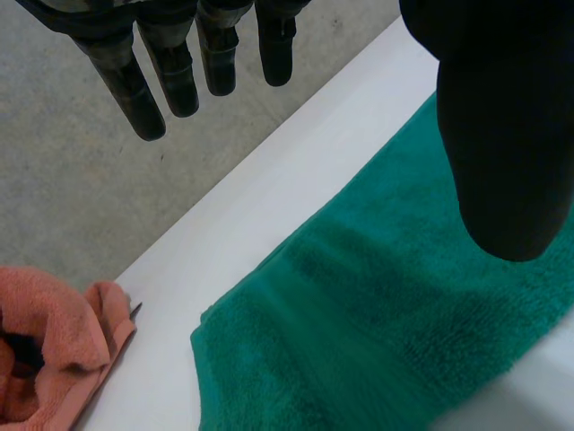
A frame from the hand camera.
(1) Give me the range from the camera to the surface at (x=489, y=389).
Solution: 13.6 cm
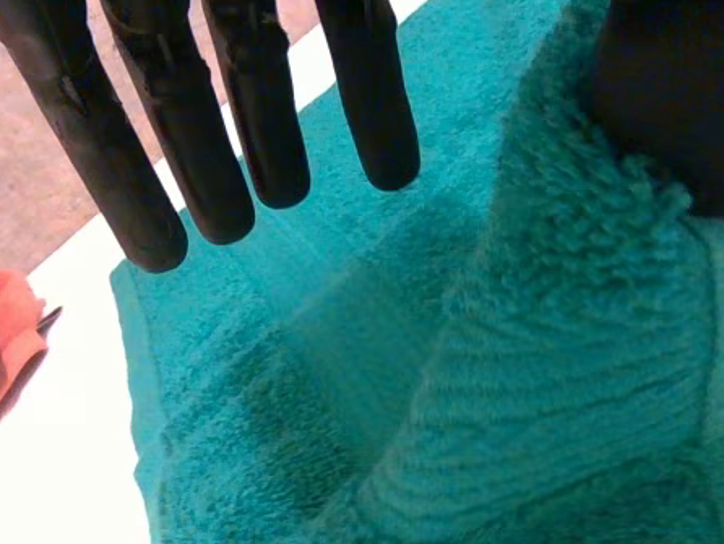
(2) Give me the range from the camera to the surface at (x=25, y=197).
Solution: 58.0 cm
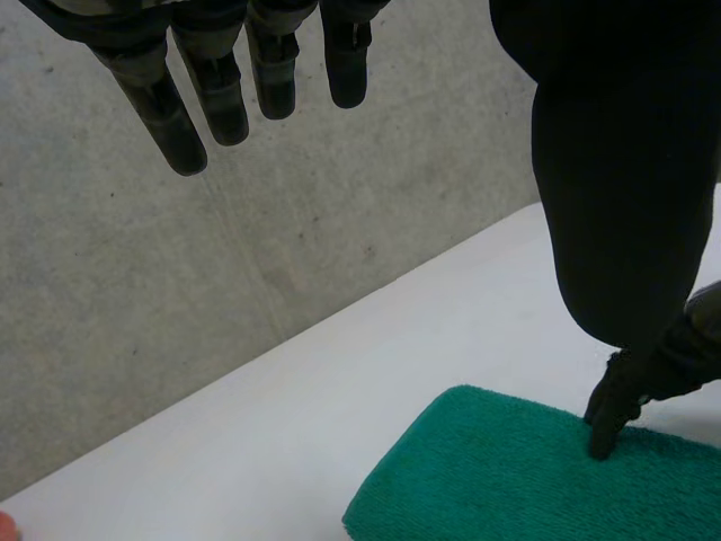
(3) Give me the range from the camera to the surface at (x=450, y=222).
Solution: 91.1 cm
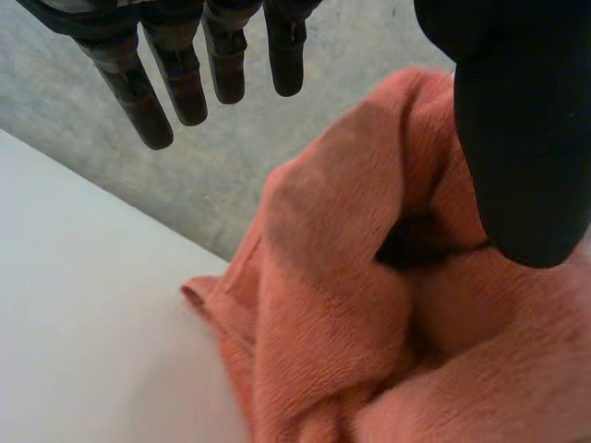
(4) Give me the range from the camera to the surface at (x=123, y=352).
Solution: 21.2 cm
